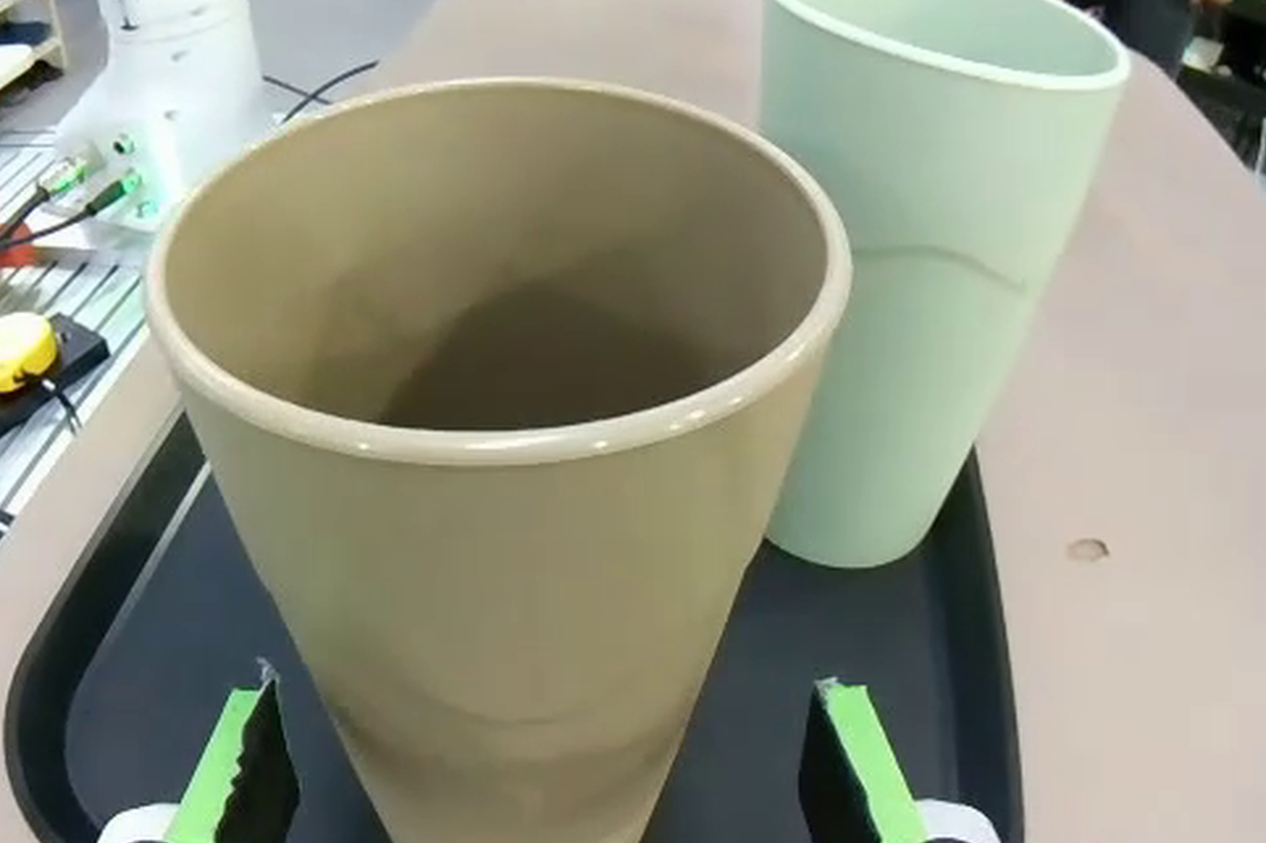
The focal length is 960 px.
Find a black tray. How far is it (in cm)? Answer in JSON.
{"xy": [952, 623], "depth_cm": 25.1}
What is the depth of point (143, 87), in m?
0.621
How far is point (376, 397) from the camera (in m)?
0.169
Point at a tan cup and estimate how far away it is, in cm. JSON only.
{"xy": [505, 495], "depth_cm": 8.7}
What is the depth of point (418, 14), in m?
3.071
